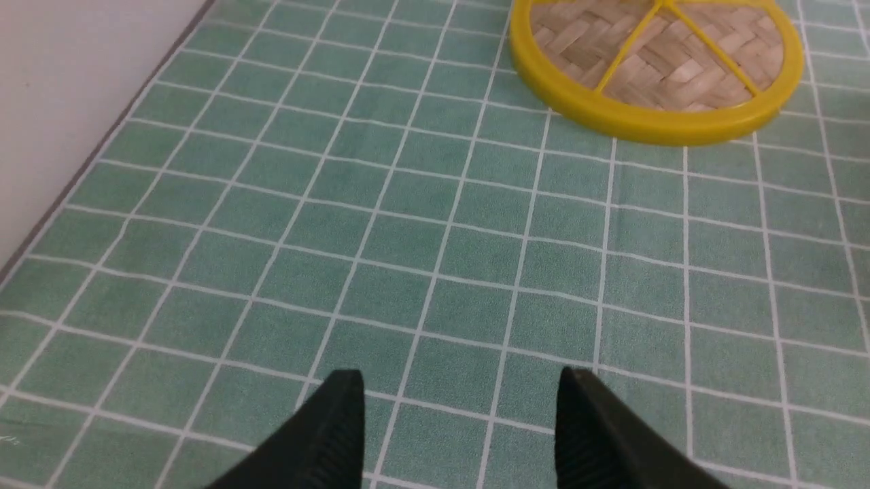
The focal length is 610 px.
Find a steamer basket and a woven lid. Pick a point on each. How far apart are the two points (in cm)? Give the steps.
Steamer basket: at (669, 72), depth: about 45.4 cm
Woven lid: at (699, 60), depth: about 45.8 cm
Difference across the image: about 2.6 cm
Depth difference = 45.8 - 45.4 = 0.4 cm
Distance = sqrt(difference across the image^2 + depth difference^2) = sqrt(2.6^2 + 0.4^2) = 2.6 cm
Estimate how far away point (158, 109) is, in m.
0.464
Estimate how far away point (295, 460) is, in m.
0.082
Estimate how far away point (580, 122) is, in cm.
45.7
